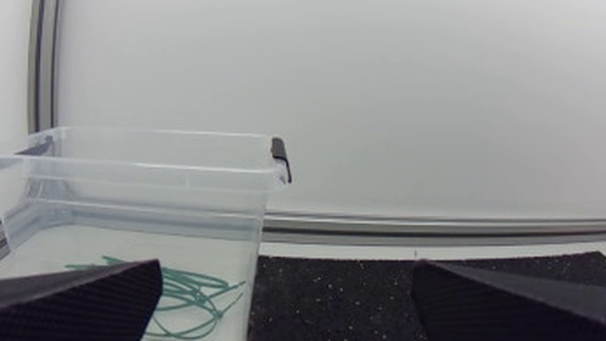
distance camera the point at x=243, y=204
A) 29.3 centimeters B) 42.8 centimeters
A)
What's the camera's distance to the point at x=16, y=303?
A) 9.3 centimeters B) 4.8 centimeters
B)
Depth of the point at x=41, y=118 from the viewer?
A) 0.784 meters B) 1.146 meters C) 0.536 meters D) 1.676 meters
C)
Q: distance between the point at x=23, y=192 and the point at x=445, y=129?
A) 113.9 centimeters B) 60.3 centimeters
B)
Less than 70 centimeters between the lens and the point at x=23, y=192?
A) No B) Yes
B)
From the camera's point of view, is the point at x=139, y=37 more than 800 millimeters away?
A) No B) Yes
A)
